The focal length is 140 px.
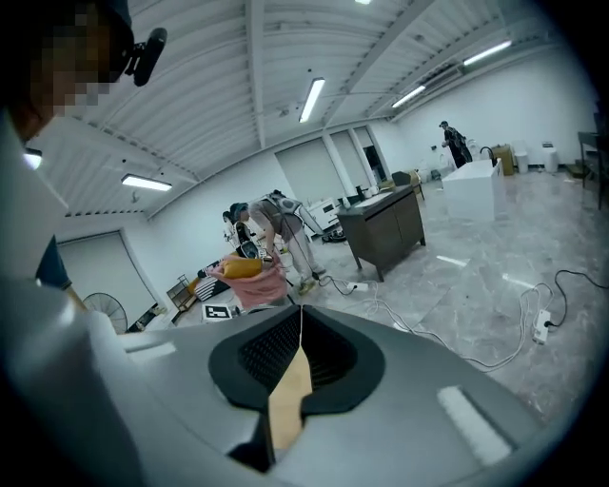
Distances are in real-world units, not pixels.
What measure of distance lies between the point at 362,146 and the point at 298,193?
117.19 inches

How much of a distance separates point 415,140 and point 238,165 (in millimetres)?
6183

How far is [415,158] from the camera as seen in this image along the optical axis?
4.332 metres

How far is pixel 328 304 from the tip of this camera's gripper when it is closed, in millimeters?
1510

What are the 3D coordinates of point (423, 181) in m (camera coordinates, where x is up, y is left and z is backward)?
(2.079, -4.331, -4.003)

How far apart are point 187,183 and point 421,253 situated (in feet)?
16.767

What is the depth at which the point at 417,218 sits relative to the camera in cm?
135.0

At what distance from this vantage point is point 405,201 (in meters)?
1.270

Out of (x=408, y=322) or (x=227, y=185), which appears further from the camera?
(x=227, y=185)

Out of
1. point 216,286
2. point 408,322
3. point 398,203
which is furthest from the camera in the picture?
point 216,286

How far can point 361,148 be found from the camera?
13.515ft

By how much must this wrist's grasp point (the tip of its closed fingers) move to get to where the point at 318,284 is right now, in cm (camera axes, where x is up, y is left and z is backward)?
(-55.4, -22.1, -175.5)

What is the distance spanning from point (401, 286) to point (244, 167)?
167.36 inches

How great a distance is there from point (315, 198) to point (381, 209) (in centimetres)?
311.3

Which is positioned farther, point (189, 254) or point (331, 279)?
point (189, 254)

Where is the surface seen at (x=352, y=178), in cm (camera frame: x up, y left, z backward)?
(198.7, -163.0, -431.3)

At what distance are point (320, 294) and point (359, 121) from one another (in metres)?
5.581

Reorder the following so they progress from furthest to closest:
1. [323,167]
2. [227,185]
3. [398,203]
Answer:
[323,167] > [227,185] > [398,203]

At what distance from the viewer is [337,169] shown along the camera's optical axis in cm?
410.6

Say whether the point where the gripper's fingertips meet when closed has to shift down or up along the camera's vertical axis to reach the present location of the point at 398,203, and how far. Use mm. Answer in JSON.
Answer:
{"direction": "up", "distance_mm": 414}

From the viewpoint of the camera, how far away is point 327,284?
5.784 ft

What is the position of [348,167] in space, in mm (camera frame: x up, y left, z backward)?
(2320, -1503, -4248)

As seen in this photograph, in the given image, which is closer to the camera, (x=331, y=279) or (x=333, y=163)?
(x=331, y=279)

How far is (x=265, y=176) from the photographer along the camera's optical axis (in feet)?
12.197

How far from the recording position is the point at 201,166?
9.544ft

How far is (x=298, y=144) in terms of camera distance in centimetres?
379.6

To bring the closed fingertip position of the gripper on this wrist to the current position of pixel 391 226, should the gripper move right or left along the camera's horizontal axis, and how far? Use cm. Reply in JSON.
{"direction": "right", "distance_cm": 87.2}
